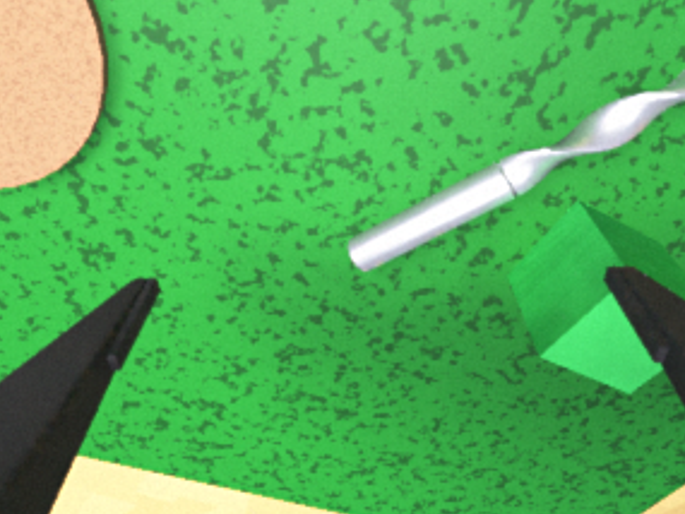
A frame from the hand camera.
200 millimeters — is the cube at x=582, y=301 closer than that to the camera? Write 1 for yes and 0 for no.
1
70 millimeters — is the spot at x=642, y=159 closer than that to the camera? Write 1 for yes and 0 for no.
0
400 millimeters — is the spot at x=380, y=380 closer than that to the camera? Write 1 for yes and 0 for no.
1
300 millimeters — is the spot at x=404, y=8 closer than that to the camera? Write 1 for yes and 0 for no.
1
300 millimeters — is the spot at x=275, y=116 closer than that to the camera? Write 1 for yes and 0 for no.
1
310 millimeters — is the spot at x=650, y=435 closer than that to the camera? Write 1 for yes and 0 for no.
1
